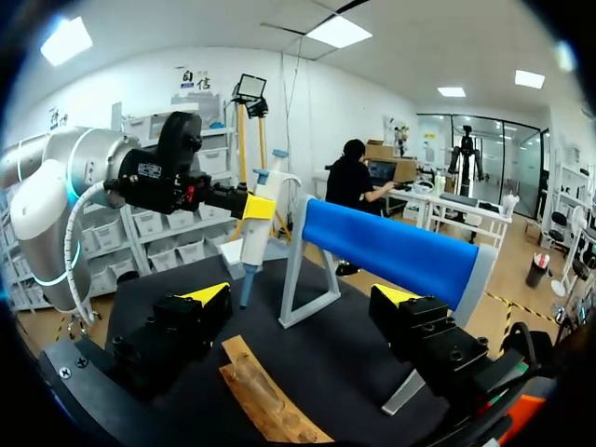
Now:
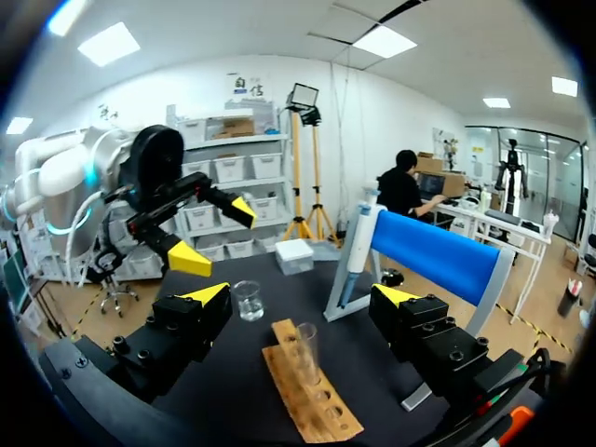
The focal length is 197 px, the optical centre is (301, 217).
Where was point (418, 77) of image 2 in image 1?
[370, 67]
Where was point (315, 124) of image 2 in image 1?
[261, 115]
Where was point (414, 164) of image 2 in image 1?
[363, 152]
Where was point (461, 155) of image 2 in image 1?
[412, 141]
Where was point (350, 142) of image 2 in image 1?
[297, 133]
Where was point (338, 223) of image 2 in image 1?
[288, 215]
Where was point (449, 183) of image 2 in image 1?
[400, 169]
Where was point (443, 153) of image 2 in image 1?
[394, 140]
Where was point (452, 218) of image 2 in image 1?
[404, 202]
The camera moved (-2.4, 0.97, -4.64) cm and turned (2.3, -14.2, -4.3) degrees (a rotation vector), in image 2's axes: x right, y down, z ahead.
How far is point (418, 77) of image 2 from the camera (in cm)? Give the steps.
Same point in image 1: (370, 67)
Lens distortion: too large to triangulate
Estimated depth: about 228.1 cm
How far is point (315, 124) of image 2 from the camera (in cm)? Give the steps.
Same point in image 1: (261, 115)
Lens distortion: too large to triangulate
Estimated depth: about 190.1 cm
